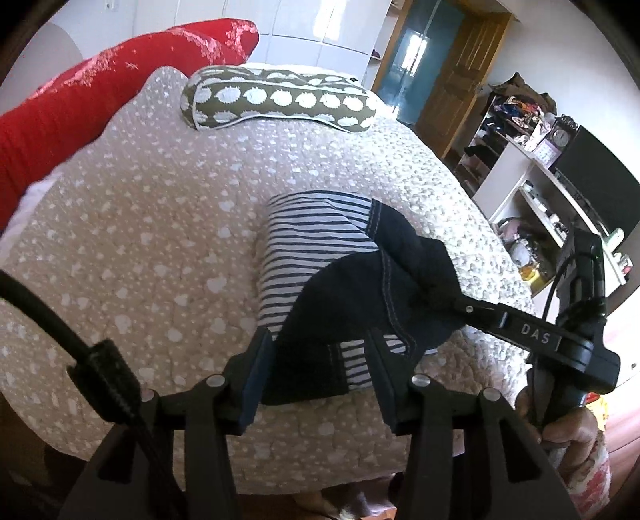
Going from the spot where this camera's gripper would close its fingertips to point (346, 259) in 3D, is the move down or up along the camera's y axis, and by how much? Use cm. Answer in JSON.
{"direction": "up", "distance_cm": 4.2}

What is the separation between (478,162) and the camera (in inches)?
67.80

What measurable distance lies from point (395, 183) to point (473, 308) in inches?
11.16

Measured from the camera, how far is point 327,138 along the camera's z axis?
0.429 m

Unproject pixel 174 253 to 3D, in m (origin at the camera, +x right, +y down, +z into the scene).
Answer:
(-0.136, -0.015, 0.203)

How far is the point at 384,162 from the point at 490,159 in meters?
1.877

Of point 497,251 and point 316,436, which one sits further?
point 497,251

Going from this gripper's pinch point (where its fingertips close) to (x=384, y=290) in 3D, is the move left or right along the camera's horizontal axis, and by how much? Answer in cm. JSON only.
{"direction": "right", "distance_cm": 4.7}

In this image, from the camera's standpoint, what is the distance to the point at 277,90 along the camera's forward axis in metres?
0.367

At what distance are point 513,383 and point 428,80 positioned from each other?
3.501 meters

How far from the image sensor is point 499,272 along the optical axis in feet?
1.058

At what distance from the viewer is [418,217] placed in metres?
0.329

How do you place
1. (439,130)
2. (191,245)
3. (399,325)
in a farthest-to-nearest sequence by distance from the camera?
(439,130), (191,245), (399,325)

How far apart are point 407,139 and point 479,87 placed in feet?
6.996

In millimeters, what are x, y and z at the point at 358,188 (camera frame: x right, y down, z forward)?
(57, -117, 339)

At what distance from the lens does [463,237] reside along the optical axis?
339mm

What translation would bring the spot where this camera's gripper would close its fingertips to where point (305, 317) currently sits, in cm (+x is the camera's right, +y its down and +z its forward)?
(-0.8, -0.5, 2.1)

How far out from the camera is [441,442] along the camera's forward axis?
47 mm

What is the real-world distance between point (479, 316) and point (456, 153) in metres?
2.595

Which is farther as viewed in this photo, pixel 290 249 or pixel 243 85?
pixel 243 85

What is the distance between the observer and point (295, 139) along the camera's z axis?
15.78 inches

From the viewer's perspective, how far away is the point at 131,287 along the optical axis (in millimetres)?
171

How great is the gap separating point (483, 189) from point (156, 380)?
1947 mm

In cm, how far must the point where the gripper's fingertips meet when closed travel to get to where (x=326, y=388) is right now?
4.2

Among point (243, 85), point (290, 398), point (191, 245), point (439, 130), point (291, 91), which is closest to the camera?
point (290, 398)

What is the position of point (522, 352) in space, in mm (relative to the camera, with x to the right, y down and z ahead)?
(282, 115, 237)

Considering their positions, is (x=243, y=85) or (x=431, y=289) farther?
(x=243, y=85)
